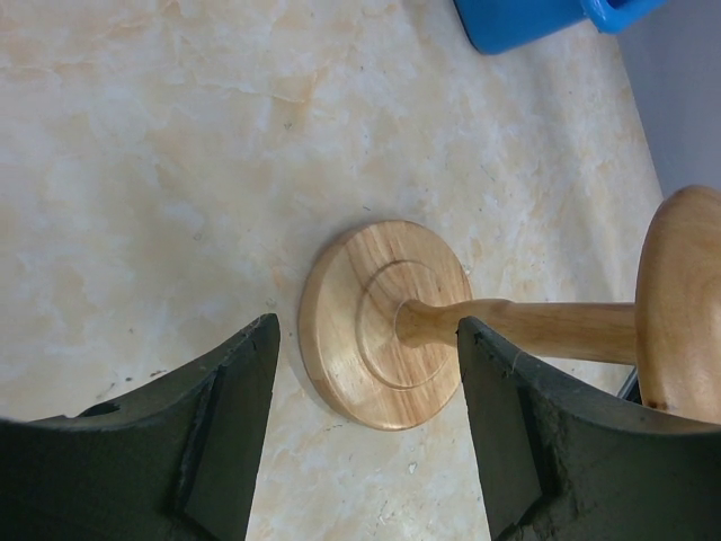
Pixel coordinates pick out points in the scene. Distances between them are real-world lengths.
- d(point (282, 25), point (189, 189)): 13.8 centimetres.
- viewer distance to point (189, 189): 26.1 centimetres.
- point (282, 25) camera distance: 30.3 centimetres.
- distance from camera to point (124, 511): 6.2 centimetres.
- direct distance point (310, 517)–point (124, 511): 26.5 centimetres.
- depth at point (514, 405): 9.3 centimetres.
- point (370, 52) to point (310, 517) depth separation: 5.4 centimetres.
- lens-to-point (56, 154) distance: 22.3 centimetres.
